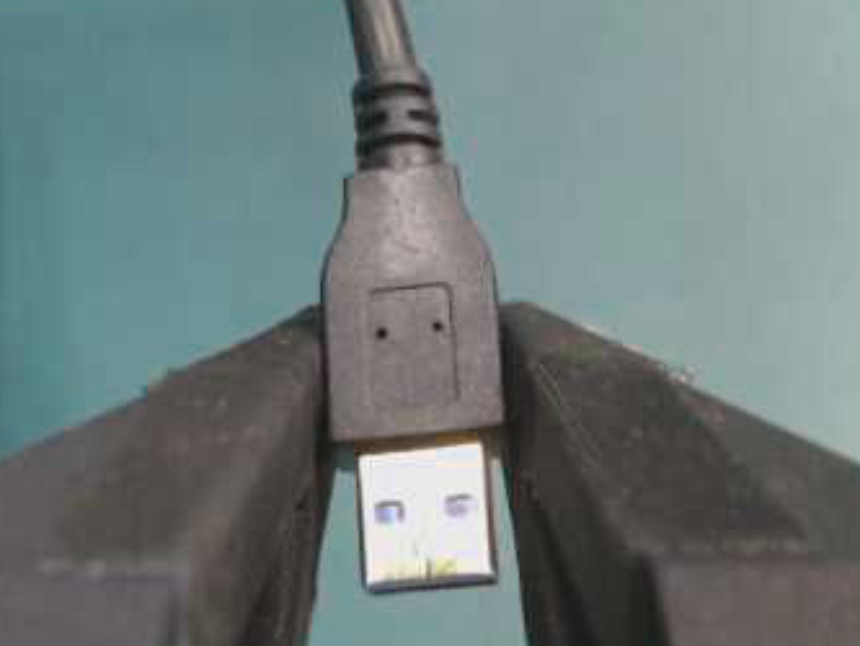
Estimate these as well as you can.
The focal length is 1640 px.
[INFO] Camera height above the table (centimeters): 22.2
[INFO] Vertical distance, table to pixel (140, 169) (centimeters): 0.0
